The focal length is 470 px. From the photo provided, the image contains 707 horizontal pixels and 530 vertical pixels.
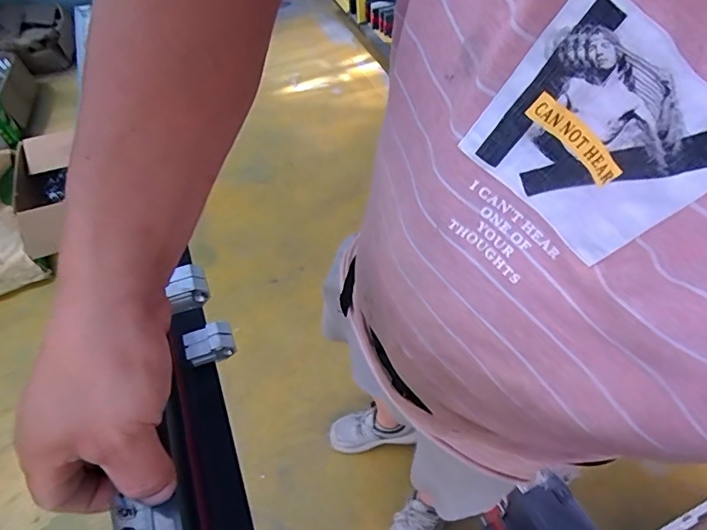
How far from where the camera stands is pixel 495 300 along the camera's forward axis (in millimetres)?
296

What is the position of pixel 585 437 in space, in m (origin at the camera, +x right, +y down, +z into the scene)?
(0.143, 0.106, 0.291)

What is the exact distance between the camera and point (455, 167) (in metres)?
0.258

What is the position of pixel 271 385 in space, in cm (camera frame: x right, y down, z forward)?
(-23.6, 35.0, 136.7)

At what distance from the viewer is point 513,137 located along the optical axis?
9.13 inches

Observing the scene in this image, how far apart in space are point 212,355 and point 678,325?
34.1 centimetres

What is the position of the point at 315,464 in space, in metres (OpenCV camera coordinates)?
(-0.101, 0.532, 1.261)

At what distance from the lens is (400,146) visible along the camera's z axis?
30.8cm

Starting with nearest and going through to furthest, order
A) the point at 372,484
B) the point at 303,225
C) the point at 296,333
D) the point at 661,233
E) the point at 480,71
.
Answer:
the point at 661,233
the point at 480,71
the point at 372,484
the point at 296,333
the point at 303,225

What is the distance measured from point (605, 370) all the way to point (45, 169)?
6.648 feet

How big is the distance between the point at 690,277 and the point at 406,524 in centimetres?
111.2

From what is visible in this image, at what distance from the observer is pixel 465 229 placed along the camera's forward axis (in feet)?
0.924

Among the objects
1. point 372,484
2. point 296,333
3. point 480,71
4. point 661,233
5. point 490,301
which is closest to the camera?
point 661,233

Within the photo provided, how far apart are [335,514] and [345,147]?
5.237 feet

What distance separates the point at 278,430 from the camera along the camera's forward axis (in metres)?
1.277

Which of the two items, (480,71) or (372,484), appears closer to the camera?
(480,71)

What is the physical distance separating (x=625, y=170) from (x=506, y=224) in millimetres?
72

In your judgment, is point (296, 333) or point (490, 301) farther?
point (296, 333)

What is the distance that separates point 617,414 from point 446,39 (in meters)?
0.225

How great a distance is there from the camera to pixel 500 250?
0.276 m

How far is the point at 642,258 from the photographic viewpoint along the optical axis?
8.34 inches

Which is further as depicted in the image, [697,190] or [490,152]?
[490,152]

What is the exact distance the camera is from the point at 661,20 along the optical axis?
6.60 inches
